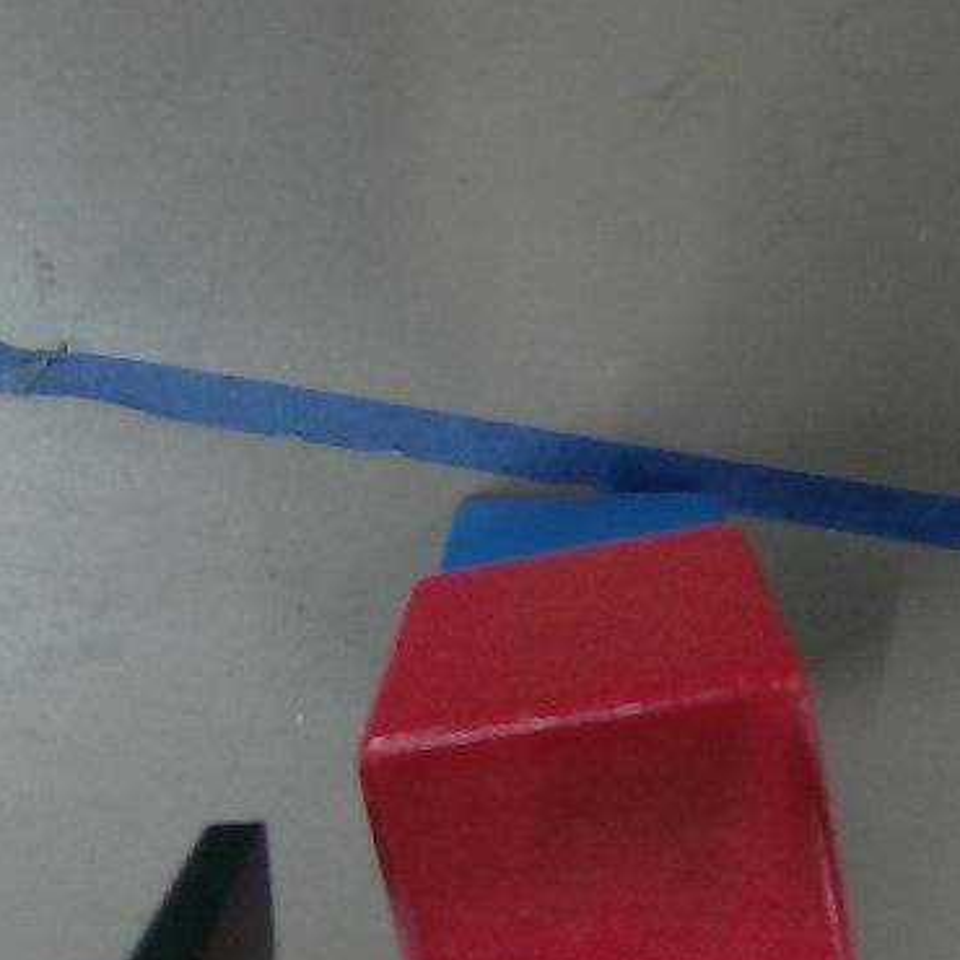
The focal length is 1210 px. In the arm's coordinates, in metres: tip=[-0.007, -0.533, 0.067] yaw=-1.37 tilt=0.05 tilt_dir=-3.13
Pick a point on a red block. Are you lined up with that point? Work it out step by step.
Red block: at (595, 769)
Going straight down, the gripper lands at: (628, 841)
Gap right in the image ~ -0.005 m
Gap up in the image ~ 0.025 m
Image right, in the arm's axes = (cos(yaw), sin(yaw)) = (cos(-1.37), sin(-1.37)) = (0.199, -0.980)
Image up, in the arm's axes = (-sin(yaw), cos(yaw)) = (0.980, 0.199)
Move = gap right * image right + gap up * image up = -0.005 * (0.199, -0.980) + 0.025 * (0.980, 0.199) = (0.024, 0.010) m
Target = tip + move = (-0.007, -0.533) + (0.024, 0.010) = (0.017, -0.523) m
Length of the move = sqrt(0.024**2 + 0.010**2) = 0.026 m
Lined up (within 0.02 m)? 0.026 >= 0.02, so no
